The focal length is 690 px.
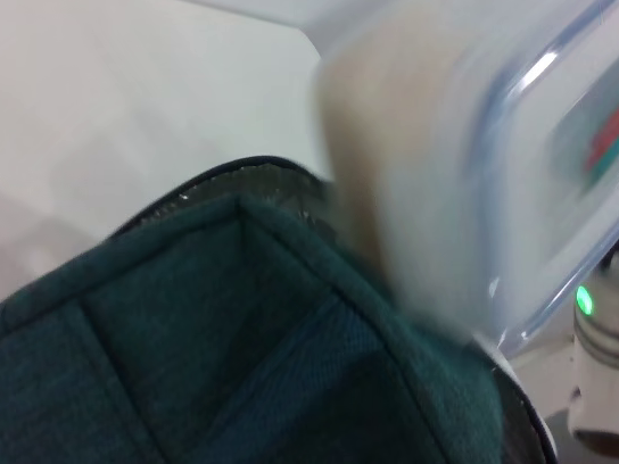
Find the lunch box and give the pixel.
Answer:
[489, 157]

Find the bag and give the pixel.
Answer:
(171, 386)

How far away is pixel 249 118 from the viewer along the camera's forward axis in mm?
615

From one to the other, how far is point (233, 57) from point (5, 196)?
33.1 centimetres

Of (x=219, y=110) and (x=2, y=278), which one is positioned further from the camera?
(x=219, y=110)

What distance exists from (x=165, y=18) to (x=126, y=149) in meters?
0.170

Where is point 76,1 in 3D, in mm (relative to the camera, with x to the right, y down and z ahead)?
(-163, -161, 486)

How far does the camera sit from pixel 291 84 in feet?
2.392

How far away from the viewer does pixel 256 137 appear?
612mm

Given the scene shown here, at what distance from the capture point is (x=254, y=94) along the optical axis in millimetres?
645

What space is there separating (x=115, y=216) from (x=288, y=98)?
12.91 inches

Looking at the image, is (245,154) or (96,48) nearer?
(96,48)

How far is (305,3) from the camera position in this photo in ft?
2.494

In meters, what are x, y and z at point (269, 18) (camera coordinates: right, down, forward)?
(-0.043, -0.229, 0.742)

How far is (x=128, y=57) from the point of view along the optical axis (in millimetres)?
505

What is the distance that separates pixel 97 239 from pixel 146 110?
0.439 feet

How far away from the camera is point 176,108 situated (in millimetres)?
527

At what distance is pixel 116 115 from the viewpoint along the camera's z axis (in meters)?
0.465

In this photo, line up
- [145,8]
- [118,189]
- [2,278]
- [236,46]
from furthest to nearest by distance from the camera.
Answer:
[236,46] > [145,8] > [118,189] > [2,278]
